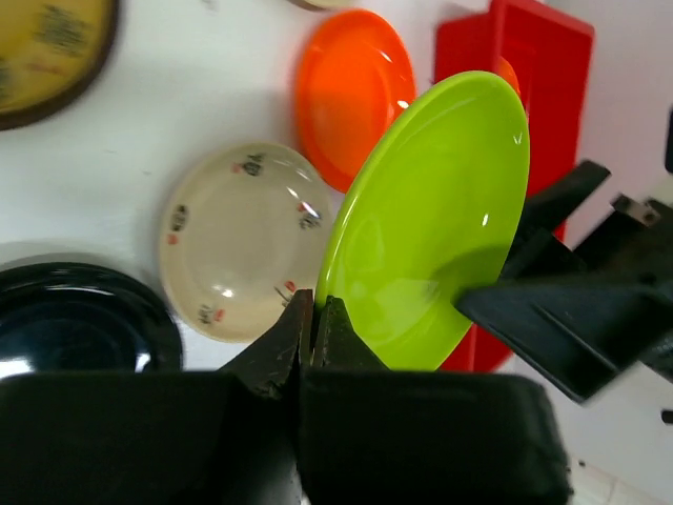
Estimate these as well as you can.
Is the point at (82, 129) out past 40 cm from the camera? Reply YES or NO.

NO

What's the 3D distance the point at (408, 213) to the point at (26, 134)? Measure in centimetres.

about 19.6 cm

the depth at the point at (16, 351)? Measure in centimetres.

about 21.8 cm

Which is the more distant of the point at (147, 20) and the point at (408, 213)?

the point at (147, 20)

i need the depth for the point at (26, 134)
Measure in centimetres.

about 20.8 cm

